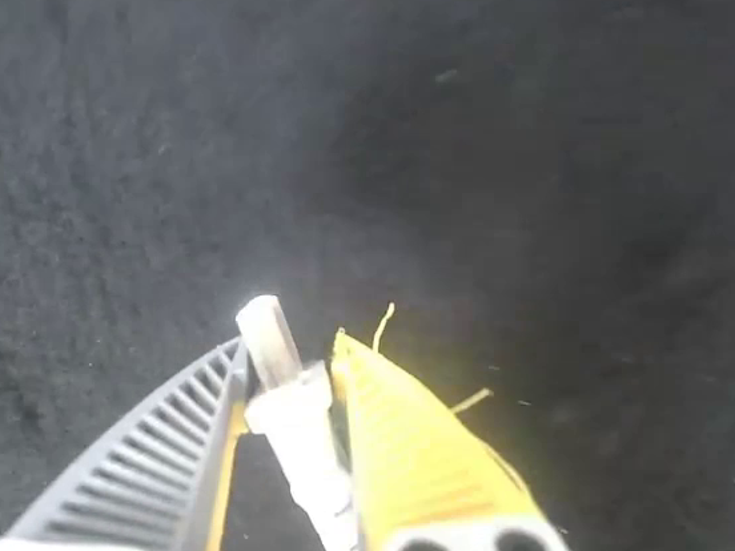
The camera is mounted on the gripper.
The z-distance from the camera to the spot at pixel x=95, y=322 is 0.154 m.
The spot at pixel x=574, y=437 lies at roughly 0.184 m from the camera.
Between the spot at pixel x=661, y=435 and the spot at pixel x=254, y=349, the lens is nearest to the spot at pixel x=254, y=349.
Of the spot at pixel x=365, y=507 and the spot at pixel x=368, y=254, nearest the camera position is the spot at pixel x=365, y=507.
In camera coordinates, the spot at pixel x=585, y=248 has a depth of 0.159 m.
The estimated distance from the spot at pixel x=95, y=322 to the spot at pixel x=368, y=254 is 0.073 m.
